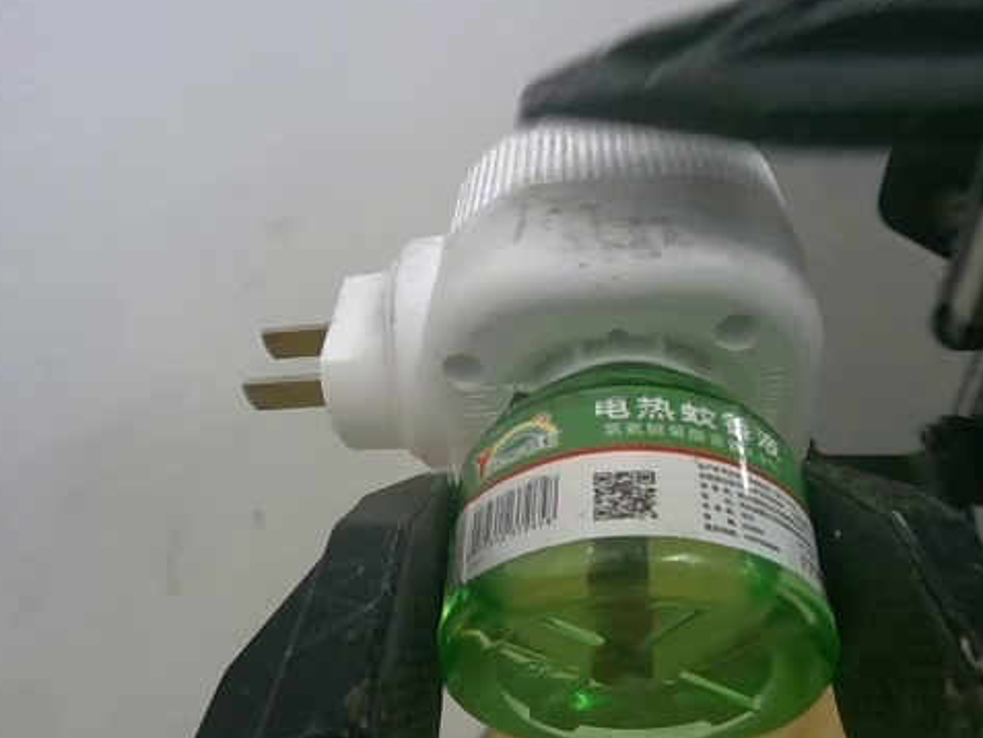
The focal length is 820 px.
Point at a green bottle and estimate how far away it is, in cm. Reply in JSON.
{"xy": [637, 607], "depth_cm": 7.2}
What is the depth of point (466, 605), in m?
0.08
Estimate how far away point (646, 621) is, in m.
0.07
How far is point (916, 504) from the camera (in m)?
0.08
